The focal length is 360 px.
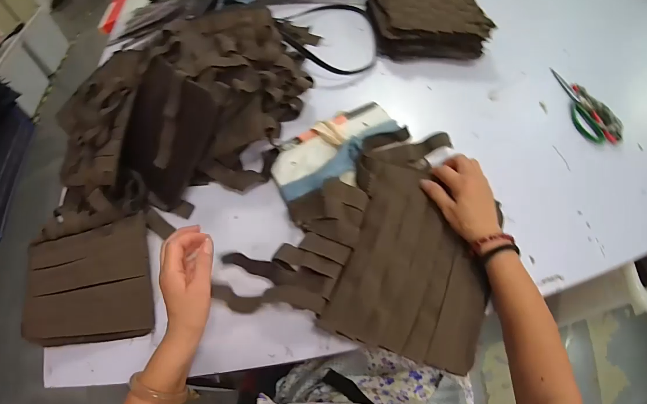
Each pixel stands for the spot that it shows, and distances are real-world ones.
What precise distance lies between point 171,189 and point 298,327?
0.28 m

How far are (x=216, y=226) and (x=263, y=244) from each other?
77 mm

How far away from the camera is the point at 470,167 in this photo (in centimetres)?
43.3

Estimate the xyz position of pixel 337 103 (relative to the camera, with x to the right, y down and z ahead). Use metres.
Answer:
(0.026, -0.163, 0.575)

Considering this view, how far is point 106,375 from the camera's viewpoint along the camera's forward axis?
39.3cm

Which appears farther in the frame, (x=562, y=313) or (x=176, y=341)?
(x=562, y=313)

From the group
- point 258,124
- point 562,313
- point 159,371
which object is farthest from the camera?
point 562,313

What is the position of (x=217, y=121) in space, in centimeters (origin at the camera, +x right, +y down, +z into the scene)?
(-14.1, -11.3, 46.6)

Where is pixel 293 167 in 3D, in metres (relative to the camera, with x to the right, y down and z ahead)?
(-0.042, -0.049, 0.513)

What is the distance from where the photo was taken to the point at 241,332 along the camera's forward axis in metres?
0.41

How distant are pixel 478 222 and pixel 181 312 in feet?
1.15

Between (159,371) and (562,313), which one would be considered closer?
(159,371)

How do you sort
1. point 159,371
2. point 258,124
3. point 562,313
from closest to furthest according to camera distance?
point 159,371
point 258,124
point 562,313

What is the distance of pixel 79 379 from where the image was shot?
38.8cm

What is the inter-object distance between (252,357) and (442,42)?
601 millimetres

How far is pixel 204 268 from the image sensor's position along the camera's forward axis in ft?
1.17

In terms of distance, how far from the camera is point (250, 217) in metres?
0.50

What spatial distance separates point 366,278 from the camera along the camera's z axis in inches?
15.79

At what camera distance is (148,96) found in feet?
1.62

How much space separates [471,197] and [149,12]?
105.5 centimetres

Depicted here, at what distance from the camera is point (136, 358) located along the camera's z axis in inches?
15.93

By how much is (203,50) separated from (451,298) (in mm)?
493
